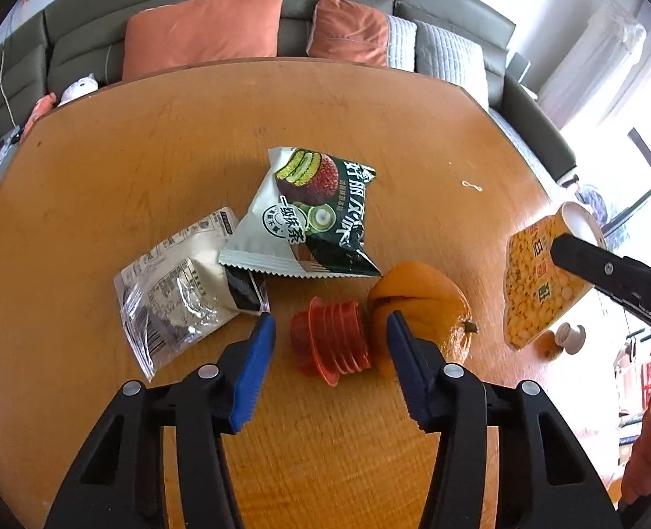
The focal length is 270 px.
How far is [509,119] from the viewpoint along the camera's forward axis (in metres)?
1.029

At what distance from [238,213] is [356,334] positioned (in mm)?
115

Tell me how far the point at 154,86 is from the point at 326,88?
220 millimetres

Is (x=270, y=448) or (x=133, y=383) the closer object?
(x=133, y=383)

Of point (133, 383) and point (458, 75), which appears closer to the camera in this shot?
point (133, 383)

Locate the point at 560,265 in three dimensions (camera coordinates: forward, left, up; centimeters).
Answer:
(10.3, -12.4, -0.1)

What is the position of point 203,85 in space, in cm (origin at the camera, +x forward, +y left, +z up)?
(24.2, 14.5, 20.7)

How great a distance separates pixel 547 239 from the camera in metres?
0.130

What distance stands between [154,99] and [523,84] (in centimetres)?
200.1

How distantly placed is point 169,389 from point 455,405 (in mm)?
89

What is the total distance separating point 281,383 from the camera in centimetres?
13.7

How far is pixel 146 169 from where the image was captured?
0.586 ft

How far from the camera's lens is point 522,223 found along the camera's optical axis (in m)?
0.244

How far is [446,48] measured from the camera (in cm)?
74.4

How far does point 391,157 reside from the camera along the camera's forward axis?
0.235 metres

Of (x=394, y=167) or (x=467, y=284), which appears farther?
(x=394, y=167)

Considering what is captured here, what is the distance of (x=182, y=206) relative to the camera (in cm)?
17.1

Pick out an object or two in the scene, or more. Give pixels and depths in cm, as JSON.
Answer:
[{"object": "table", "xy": [374, 125], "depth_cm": 25.5}, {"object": "red jelly cup", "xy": [328, 341], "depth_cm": 11.8}]
